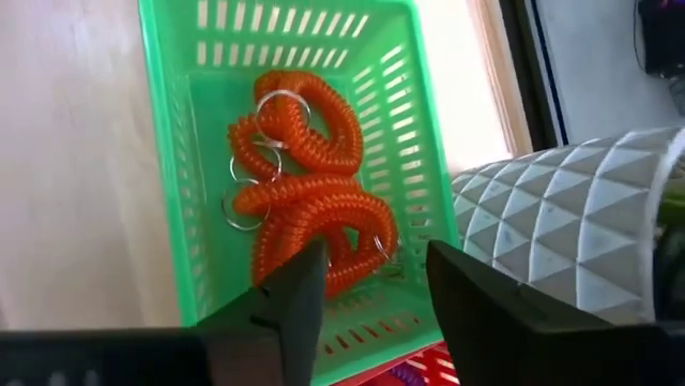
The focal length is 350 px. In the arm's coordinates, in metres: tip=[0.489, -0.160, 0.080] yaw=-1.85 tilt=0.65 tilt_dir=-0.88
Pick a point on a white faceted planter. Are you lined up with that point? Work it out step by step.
White faceted planter: at (557, 226)
Going straight down, the gripper lands at: (301, 253)
Error right in the picture ≈ 0.071 m
Error up in the picture ≈ 0.010 m
Picture right, in the arm's axes = (cos(yaw), sin(yaw)) = (cos(-1.85), sin(-1.85)) = (-0.276, -0.961)
Picture up, in the arm's axes = (-sin(yaw), cos(yaw)) = (0.961, -0.276)
Move = error right × picture right + error up × picture up = 0.071 × (-0.276, -0.961) + 0.010 × (0.961, -0.276) = (-0.010, -0.071) m
New position = tip + move = (0.489, -0.160) + (-0.010, -0.071) = (0.479, -0.231) m
Distance to move = √((-0.010)² + (-0.071)²) = 0.072 m
Lined up (within 0.02 m)? 0.072 ≥ 0.02, so no
